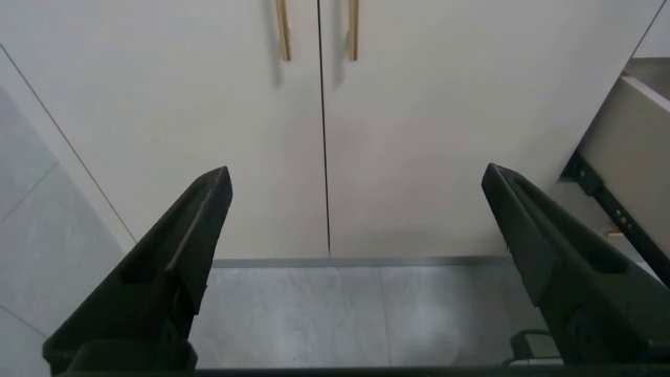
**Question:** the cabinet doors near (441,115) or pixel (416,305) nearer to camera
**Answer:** cabinet doors near (441,115)

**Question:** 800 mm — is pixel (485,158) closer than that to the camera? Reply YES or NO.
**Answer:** YES.

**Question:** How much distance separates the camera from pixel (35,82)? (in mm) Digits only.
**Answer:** 454

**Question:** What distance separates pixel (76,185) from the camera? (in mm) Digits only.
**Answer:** 587

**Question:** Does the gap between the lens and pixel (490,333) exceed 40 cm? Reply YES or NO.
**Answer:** YES.

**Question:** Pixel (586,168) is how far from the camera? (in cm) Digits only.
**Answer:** 56.6

